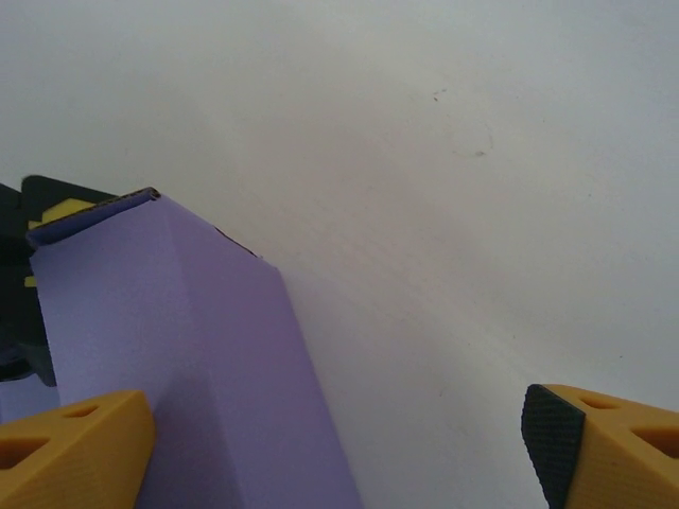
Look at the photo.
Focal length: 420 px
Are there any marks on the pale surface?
Yes, it has a few small dark specks and faint scuffs.

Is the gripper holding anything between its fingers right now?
No, nothing appears to be held between the two orange fingers.

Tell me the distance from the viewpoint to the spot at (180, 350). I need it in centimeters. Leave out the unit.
9.7

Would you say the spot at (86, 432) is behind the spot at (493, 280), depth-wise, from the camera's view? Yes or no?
no

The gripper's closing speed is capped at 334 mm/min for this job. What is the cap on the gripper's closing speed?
334 mm/min

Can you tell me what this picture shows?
A gripper's two orange fingers are over a pale, lightly marked surface, with a purple cardboard object and some black and yellow items at the left.

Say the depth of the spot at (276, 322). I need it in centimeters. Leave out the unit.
15.9

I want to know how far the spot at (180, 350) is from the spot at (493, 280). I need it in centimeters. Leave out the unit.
13.5

